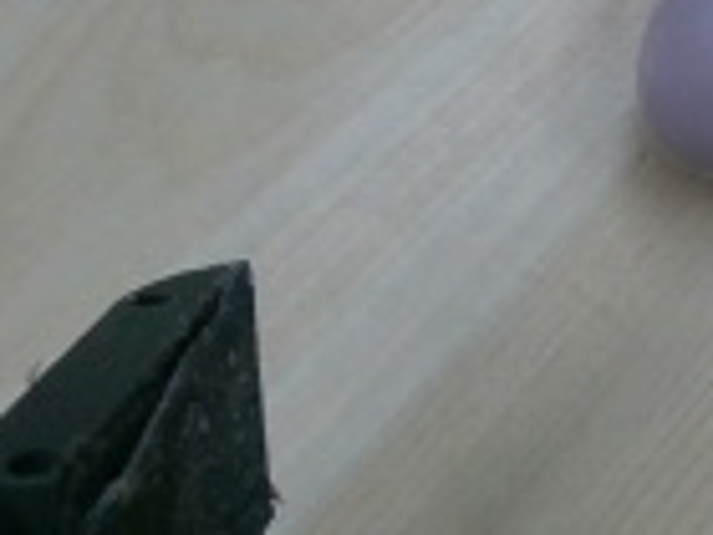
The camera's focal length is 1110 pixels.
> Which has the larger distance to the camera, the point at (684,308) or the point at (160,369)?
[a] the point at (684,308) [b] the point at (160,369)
[a]
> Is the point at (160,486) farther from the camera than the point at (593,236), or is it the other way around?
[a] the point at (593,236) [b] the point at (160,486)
[a]
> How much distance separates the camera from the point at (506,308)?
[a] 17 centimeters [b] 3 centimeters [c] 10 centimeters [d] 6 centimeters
[a]
